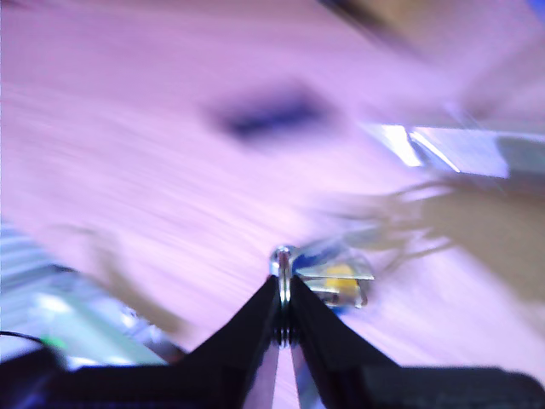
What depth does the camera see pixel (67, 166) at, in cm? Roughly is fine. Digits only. 38
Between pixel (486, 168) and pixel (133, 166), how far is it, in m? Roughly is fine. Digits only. 0.25
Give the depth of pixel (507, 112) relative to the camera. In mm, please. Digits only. 149
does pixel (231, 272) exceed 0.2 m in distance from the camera yes
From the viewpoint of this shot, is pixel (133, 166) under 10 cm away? no
